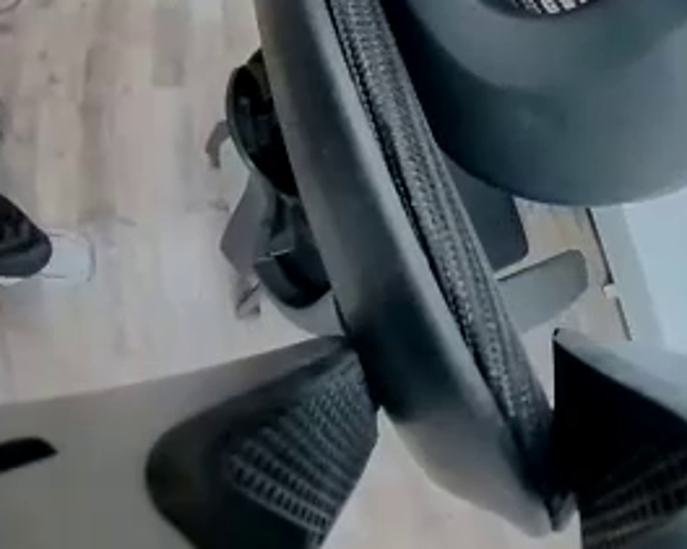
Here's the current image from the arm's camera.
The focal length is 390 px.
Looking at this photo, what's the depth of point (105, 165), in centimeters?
Roughly 95.8 centimeters
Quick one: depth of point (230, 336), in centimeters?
Roughly 105.2 centimeters
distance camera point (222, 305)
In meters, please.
Roughly 1.051 meters
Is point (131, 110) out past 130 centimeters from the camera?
No
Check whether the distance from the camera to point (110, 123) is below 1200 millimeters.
Yes
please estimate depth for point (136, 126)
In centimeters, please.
Roughly 98.6 centimeters
